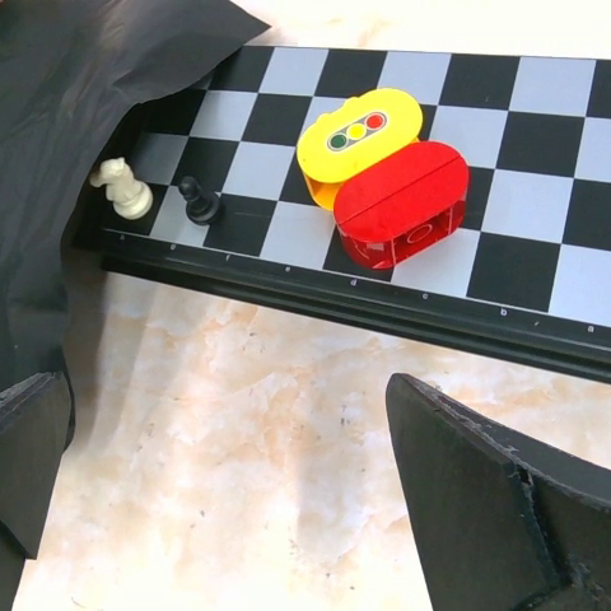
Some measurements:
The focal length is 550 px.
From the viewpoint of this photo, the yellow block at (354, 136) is 27 cm away.
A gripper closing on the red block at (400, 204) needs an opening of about 6 cm.
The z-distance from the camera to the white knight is 32 cm.
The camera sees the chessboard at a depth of 25 cm.
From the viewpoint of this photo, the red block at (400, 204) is 25 cm away.
